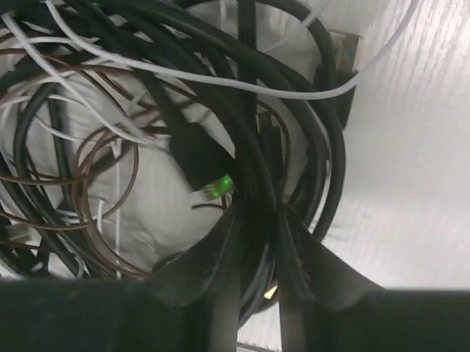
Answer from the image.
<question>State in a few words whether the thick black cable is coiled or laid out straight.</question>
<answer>Coiled in loops</answer>
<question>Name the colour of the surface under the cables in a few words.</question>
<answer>Light grey or off-white</answer>
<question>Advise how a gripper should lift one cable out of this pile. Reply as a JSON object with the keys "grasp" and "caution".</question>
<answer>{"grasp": "Close gently around an exposed part of the cable and lift slowly", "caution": "The cables overlap, so stop if others snag and avoid yanking on the connectors"}</answer>
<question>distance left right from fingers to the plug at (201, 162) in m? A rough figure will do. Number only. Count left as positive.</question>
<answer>0.02</answer>
